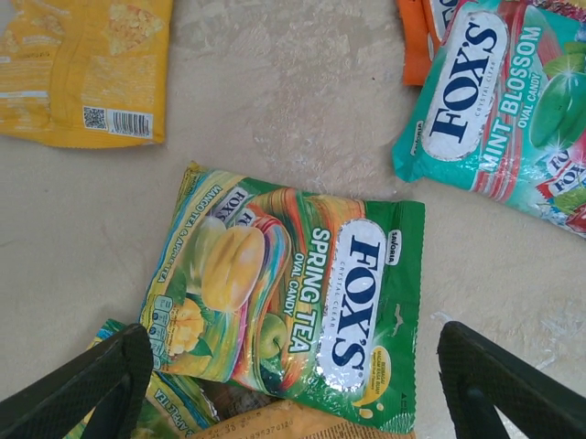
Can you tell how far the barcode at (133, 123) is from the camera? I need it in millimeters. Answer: The barcode at (133, 123) sits about 250 millimeters away.
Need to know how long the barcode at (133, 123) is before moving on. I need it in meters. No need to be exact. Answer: Roughly 0.03 meters.
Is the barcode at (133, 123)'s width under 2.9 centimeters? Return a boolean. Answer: True
